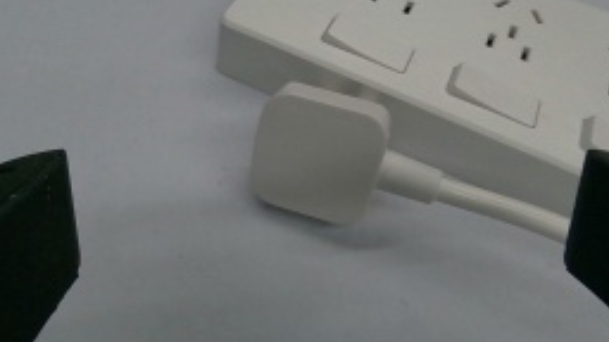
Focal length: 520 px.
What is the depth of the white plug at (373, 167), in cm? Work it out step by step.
Actual span: about 8.4 cm
Endpoints: (258, 138), (548, 211)
Span in the image = sqrt((548 - 258)^2 + (211 - 138)^2) = 299 px
Distance = focal length * actual span / span in the image = 520 * 8.4 / 299 = 14.6 cm
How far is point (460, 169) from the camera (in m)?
0.176
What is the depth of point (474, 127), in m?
0.162
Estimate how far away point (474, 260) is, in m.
0.163
